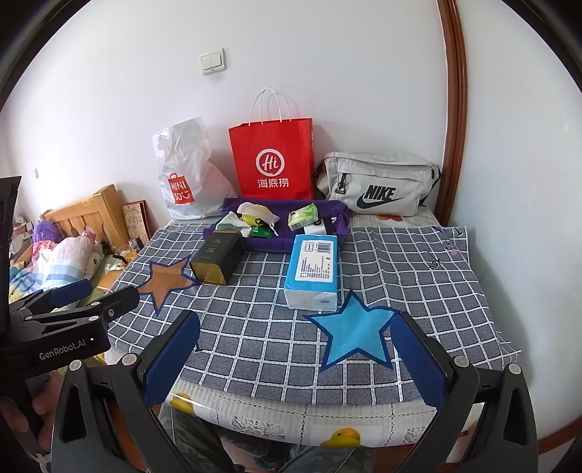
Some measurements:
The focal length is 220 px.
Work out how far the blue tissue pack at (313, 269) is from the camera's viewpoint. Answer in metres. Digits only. 0.392
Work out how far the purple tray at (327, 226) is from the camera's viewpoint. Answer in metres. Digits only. 0.575
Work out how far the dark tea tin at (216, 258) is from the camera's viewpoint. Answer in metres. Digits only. 0.426
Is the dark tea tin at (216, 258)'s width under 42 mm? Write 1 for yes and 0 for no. 0
